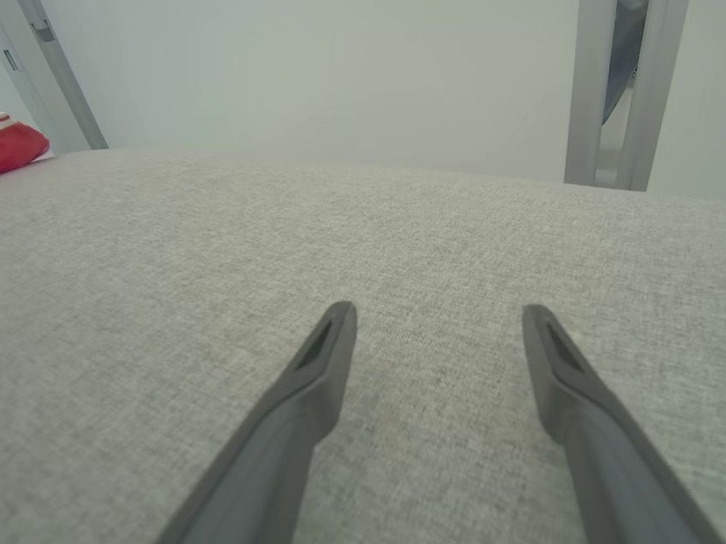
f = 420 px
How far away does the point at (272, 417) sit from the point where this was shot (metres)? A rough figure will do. It's about 0.08m away.
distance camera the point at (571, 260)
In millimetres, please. Depth: 143mm.
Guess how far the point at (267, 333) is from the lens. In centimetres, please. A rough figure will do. Estimated at 14cm.
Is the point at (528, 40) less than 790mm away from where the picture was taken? yes
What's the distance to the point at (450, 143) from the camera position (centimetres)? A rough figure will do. I'd estimate 55cm.
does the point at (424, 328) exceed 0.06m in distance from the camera yes
